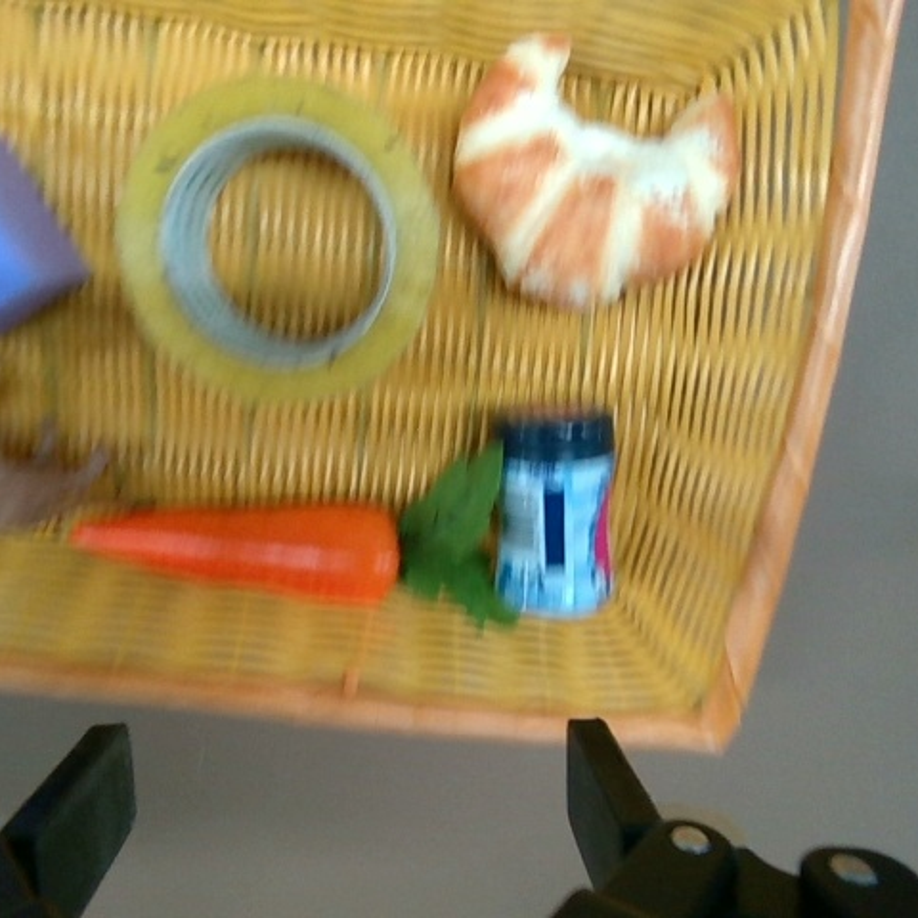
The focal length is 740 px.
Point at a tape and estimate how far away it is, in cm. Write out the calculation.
Location: (236, 123)
Endpoints: (117, 239), (438, 239)
Size in pixels = 438 - 117 = 321 px
Real size ~ 11.2 cm
Depth = focal length * real size / size in pixels = 740 * 11.2 / 321 = 25.8 cm
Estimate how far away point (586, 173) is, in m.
0.25
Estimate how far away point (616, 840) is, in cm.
11.4
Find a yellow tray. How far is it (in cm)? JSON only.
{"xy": [712, 362], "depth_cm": 29.0}
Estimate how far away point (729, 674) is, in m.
0.29
